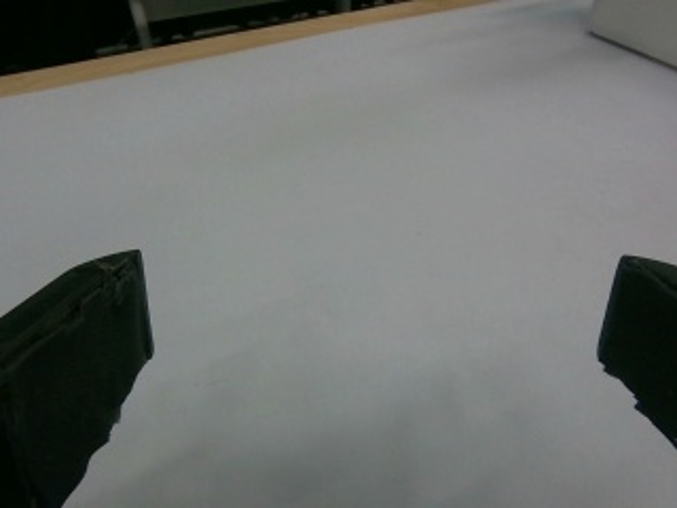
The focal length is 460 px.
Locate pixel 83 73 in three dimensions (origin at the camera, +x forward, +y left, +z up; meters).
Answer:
(0.389, 0.219, 0.155)

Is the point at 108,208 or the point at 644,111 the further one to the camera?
the point at 644,111

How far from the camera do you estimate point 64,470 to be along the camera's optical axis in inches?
2.52

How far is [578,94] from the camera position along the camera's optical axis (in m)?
0.339

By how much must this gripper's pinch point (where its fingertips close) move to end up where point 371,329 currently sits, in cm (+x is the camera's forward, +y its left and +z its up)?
(7.3, -0.5, -2.3)

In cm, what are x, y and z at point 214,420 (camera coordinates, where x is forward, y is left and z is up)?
(15.9, 4.3, -5.8)

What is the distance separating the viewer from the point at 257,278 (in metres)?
0.206

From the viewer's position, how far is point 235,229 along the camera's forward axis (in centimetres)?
22.8

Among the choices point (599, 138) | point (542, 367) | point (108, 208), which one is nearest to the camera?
point (542, 367)

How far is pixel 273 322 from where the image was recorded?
0.617 ft

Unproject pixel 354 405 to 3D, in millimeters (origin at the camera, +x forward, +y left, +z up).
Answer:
(163, -6, -54)

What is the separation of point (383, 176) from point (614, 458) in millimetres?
170

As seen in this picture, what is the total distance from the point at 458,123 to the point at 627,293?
242 millimetres

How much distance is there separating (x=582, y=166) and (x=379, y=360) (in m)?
0.185

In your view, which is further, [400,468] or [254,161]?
[254,161]

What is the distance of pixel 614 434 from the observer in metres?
0.157

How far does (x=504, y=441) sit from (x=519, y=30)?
40.3 centimetres

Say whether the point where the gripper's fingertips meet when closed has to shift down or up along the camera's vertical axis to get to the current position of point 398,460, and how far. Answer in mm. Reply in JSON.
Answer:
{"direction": "down", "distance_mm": 60}

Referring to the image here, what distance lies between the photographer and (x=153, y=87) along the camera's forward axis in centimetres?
33.9

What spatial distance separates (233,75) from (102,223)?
179 mm

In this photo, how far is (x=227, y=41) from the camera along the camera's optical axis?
0.451 meters

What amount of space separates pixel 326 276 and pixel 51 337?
0.149 m

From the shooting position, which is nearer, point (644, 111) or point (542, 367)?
point (542, 367)

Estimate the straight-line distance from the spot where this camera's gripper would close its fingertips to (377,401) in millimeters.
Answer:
68

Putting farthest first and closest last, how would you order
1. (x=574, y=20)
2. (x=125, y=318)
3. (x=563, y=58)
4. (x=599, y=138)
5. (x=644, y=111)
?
(x=574, y=20)
(x=563, y=58)
(x=644, y=111)
(x=599, y=138)
(x=125, y=318)

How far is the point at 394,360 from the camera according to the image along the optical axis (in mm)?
177

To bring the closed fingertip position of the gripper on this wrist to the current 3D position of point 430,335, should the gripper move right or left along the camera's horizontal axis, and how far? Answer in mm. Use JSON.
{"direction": "right", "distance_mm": 29}
